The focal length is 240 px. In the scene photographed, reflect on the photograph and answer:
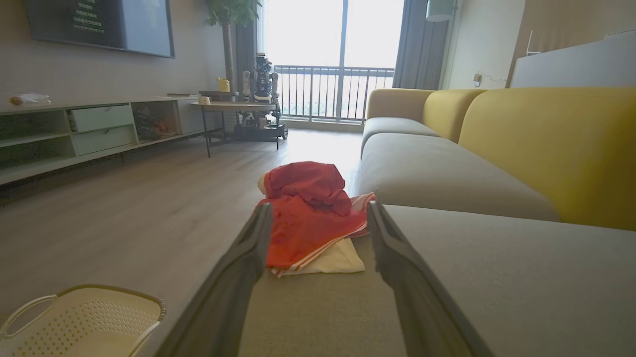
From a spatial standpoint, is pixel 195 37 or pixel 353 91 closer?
pixel 195 37

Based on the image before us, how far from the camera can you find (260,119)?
2951 millimetres

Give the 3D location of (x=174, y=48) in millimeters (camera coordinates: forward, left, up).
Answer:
(2399, 1422, 1225)

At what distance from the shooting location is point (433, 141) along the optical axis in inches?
52.66

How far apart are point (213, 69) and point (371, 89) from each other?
2.166 meters

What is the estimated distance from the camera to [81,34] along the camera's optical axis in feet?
5.192

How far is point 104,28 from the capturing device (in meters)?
1.722

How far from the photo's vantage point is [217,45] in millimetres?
3111

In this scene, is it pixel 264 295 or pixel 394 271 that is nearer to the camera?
pixel 394 271

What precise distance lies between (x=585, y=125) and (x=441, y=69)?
276.5 cm

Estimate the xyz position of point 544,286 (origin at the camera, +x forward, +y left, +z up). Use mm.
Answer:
(303, -299, -152)

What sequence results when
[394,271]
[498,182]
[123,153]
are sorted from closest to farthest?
[394,271], [498,182], [123,153]

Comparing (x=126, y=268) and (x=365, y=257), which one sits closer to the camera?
(x=365, y=257)

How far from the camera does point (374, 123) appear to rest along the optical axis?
218.0 centimetres

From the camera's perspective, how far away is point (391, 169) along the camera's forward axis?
2.864 ft

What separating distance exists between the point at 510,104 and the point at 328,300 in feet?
3.921

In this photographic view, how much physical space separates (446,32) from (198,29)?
2.986 metres

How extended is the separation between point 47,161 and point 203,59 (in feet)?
6.600

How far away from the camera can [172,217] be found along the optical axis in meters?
1.210

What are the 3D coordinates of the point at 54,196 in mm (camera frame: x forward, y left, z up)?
(1377, 1556, -155)

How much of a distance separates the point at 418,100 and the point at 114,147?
268.2cm

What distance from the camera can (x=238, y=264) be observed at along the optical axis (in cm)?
7.5

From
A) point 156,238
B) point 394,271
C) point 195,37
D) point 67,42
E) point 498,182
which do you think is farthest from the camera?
point 195,37
